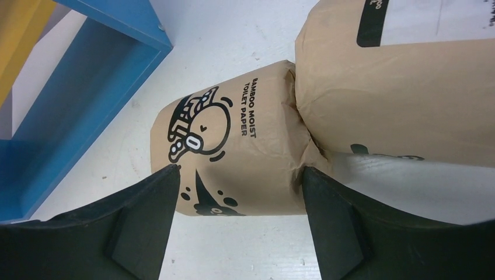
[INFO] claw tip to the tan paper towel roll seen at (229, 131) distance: 2.4 cm
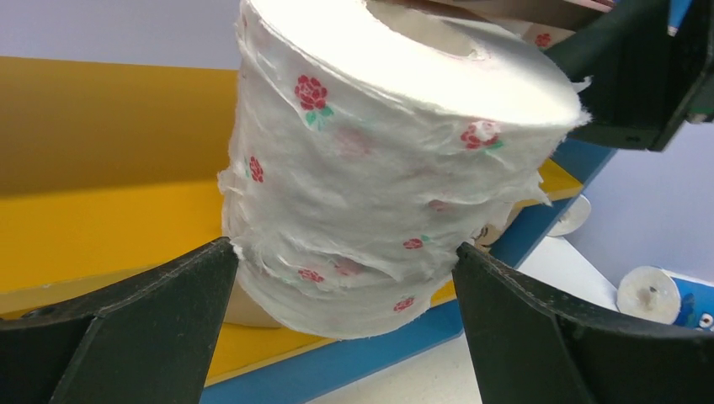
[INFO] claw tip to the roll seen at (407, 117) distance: 7.8 cm
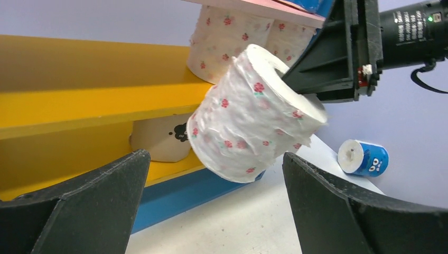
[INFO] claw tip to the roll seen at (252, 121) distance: 6.8 cm
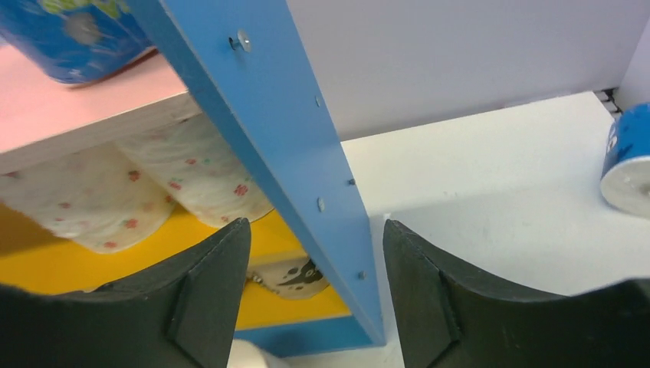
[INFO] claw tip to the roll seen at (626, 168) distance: 42.1 cm
